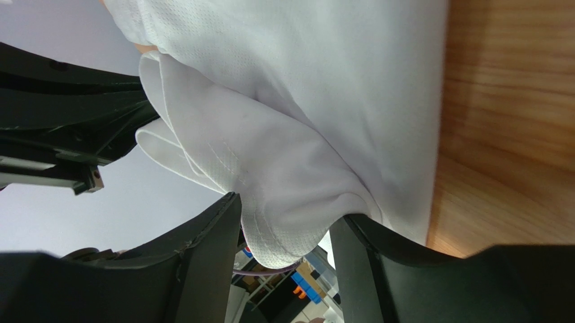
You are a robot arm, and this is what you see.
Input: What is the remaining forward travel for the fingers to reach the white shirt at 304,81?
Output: 0.010 m
